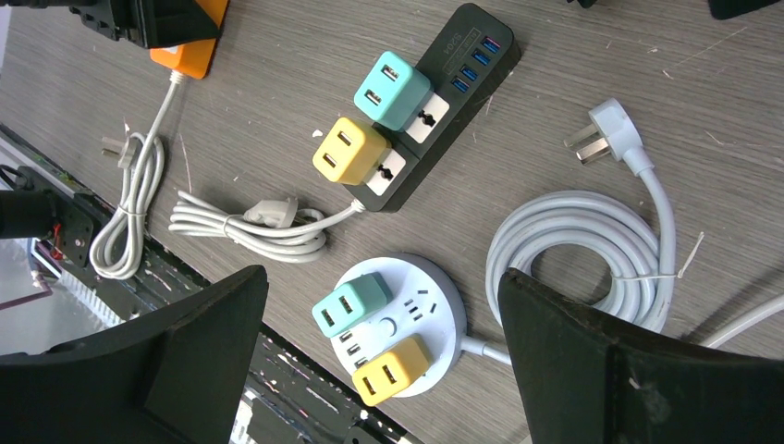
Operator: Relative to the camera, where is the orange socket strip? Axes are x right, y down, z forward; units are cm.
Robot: -19.7, -16.6, 38.9
